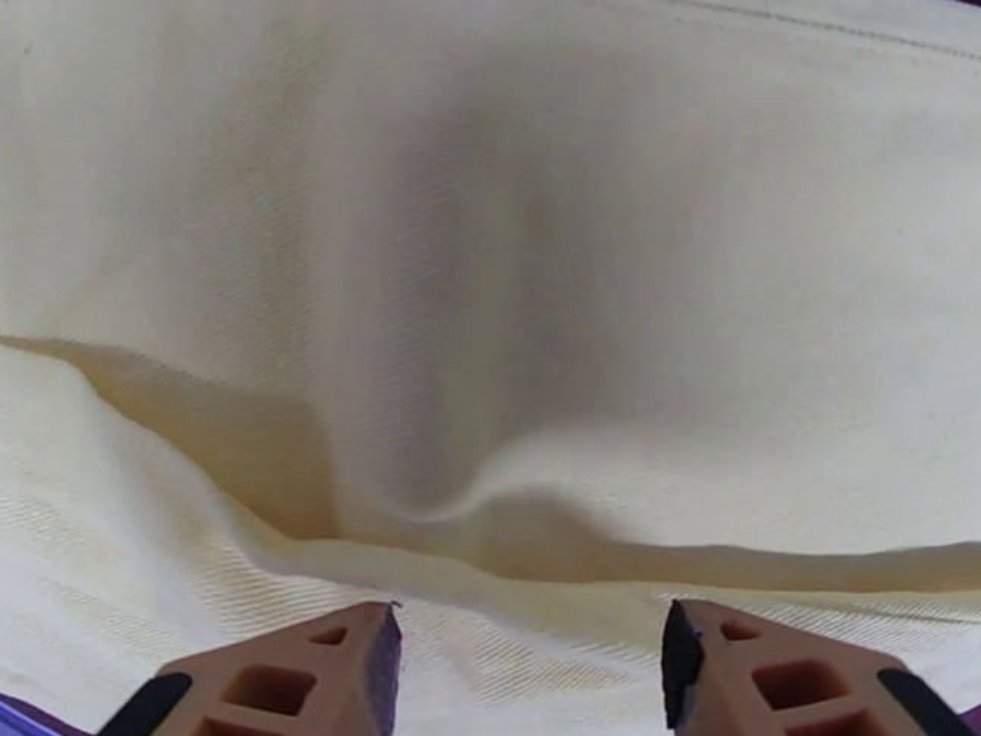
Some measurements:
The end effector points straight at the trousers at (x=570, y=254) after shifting 0.3 centimetres right and 3.9 centimetres up.
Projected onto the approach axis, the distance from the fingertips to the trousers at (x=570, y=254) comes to 5.0 centimetres.
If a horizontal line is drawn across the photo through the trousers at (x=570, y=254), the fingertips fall below it.
